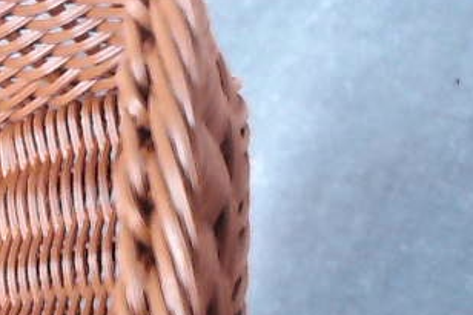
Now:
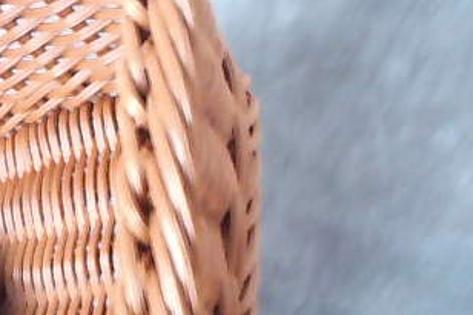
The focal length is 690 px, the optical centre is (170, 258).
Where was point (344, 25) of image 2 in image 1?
hidden
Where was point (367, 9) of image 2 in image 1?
hidden
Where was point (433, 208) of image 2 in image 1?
out of view
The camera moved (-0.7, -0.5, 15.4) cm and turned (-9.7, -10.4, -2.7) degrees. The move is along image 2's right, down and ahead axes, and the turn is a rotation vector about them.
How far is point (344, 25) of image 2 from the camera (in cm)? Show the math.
Same point in image 1: hidden, so can't triangulate
Estimated depth ~ 31.6 cm
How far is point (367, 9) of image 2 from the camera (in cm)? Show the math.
Same point in image 1: hidden, so can't triangulate
Estimated depth ~ 31.1 cm
